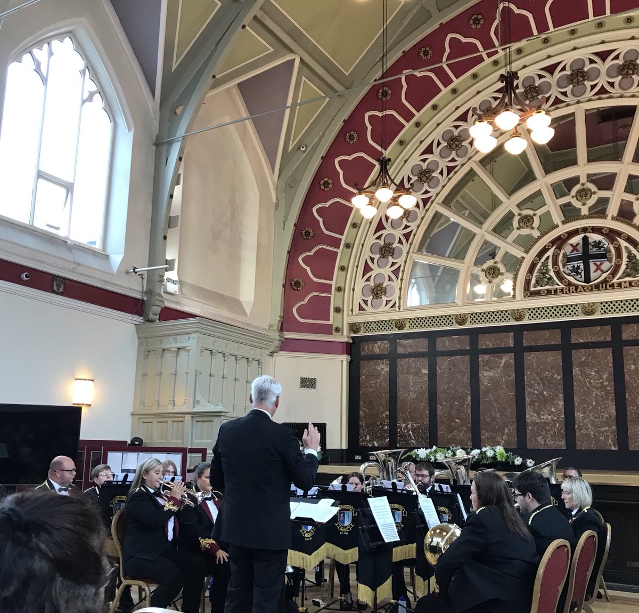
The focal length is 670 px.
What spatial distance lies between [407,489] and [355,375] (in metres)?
7.44

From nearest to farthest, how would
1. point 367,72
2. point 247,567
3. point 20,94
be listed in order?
point 247,567 < point 20,94 < point 367,72

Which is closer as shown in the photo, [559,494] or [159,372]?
[559,494]

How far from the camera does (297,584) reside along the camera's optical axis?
6.16 m

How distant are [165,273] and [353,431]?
483 centimetres

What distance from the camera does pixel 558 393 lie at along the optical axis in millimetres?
11398

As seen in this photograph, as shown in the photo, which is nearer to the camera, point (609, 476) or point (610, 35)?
point (609, 476)

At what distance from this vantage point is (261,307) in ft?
42.7

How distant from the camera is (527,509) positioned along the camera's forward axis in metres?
4.57

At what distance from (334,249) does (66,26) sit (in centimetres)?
634

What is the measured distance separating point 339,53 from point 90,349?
24.3 feet

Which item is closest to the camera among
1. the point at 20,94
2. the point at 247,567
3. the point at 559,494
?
the point at 247,567

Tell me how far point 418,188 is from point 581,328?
407cm

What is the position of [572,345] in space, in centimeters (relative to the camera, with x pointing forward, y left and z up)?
(1145, -435, -67)

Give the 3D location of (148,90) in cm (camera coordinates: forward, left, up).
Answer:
(1090, 280, 354)

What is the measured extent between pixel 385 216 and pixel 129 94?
5.43m

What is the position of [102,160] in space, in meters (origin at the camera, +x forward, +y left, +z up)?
(10.32, 3.37, 2.26)

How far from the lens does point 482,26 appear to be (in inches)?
489

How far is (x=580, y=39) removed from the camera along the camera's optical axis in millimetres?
11633

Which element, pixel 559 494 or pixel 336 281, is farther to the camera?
pixel 336 281

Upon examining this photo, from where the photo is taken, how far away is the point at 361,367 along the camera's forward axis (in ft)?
43.5

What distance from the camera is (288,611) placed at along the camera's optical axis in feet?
18.4

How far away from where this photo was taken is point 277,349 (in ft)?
42.7
